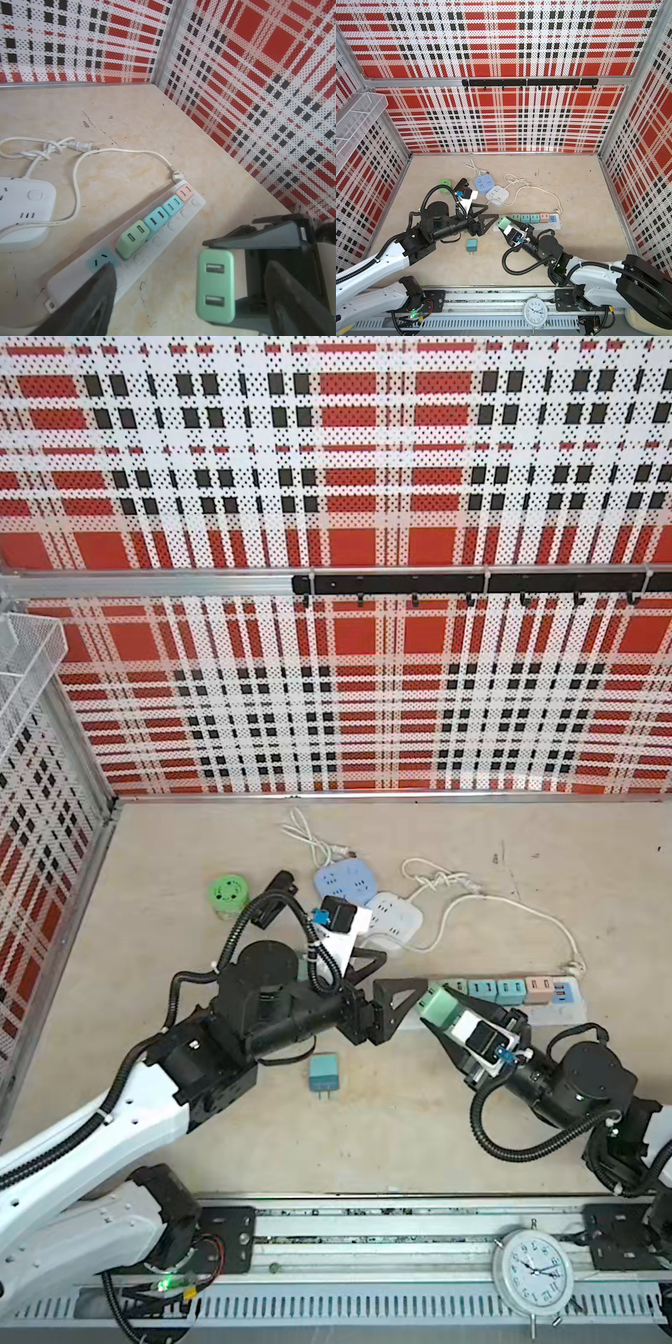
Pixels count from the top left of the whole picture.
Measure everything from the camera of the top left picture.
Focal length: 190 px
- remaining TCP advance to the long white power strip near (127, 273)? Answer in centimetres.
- Still 12.3 cm.
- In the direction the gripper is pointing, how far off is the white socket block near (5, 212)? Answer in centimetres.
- 14.8 cm forward.
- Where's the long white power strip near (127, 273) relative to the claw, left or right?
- Pretty sure it's left.
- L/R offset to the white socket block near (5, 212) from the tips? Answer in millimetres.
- Around 255 mm left.
